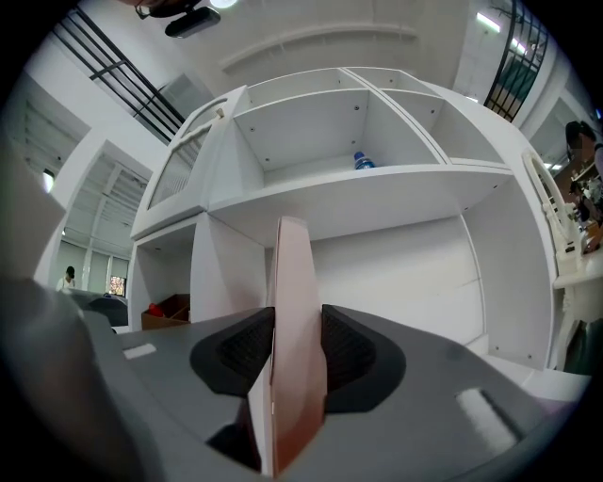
Question: Estimate the distance from the camera to the spot at (233, 264). (Unit: centimeters)
Answer: 25

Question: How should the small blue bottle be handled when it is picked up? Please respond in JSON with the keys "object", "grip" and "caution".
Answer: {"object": "small blue bottle", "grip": "close gently around the sides of the body", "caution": "keep it upright and avoid squeezing it hard"}

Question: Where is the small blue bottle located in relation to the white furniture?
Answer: The small blue bottle is in an upper compartment of the white cabinet.

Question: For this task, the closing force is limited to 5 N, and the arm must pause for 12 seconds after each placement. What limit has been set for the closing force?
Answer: The closing force is limited to 5 N.

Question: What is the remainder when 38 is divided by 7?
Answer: Three

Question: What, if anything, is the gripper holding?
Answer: The gripper is holding a thin, flat, pink object between its two black fingers.

Question: Is the gap between the camera and the blue bottle located at (363, 162) smaller than 20 cm? Write 1 for yes and 0 for no.
Answer: 0

